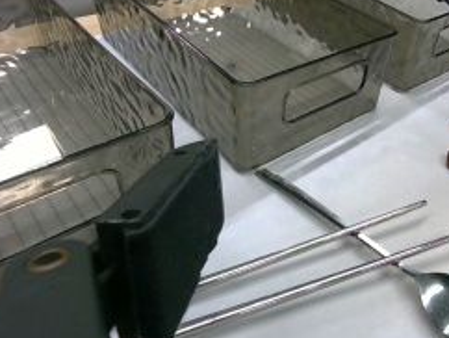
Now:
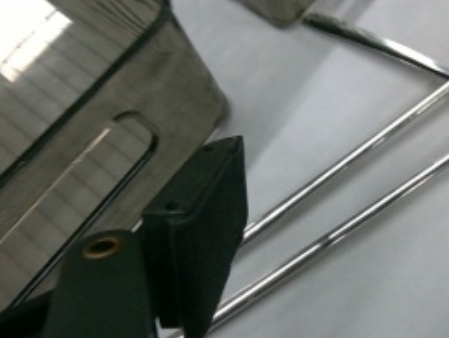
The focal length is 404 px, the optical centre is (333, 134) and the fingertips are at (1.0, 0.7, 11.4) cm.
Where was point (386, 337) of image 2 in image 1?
out of view
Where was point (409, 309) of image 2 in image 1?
out of view
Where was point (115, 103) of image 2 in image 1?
[106, 163]
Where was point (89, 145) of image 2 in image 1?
[71, 184]
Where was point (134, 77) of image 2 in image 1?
[127, 151]
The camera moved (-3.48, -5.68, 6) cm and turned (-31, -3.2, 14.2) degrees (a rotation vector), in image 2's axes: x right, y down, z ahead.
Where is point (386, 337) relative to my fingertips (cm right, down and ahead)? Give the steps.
Match in image 1: out of view, so can't triangulate
Depth ~ 15.7 cm
Right of the camera = (x - centre x) * depth / focal length = (386 - 333) * 15.7 / 404 = 2.1 cm
Down from the camera = (y - centre y) * depth / focal length = (337 - 134) * 15.7 / 404 = 7.9 cm
Offset = (right, down, depth) - fingertips = (2.1, 7.9, 15.7) - (1.0, 0.7, 11.4) = (1.1, 7.2, 4.3) cm
Between the fingers? no
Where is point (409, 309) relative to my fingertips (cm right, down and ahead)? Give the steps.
Match in image 1: out of view, so can't triangulate
Depth ~ 16.0 cm
Right of the camera = (x - centre x) * depth / focal length = (409 - 333) * 16.0 / 404 = 3.0 cm
Down from the camera = (y - centre y) * depth / focal length = (309 - 134) * 16.0 / 404 = 6.9 cm
Offset = (right, down, depth) - fingertips = (3.0, 6.9, 16.0) - (1.0, 0.7, 11.4) = (2.0, 6.2, 4.6) cm
Between the fingers? no
